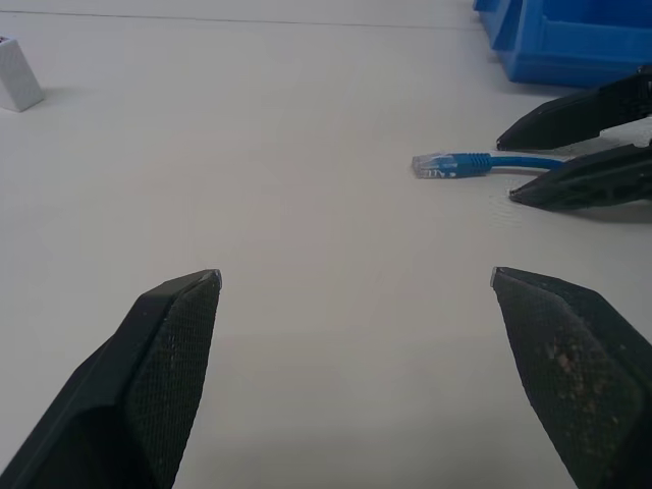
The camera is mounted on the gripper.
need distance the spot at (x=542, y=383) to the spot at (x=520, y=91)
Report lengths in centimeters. 27.8
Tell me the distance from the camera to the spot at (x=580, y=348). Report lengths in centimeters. 6.7
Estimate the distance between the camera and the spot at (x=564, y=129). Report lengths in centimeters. 22.9
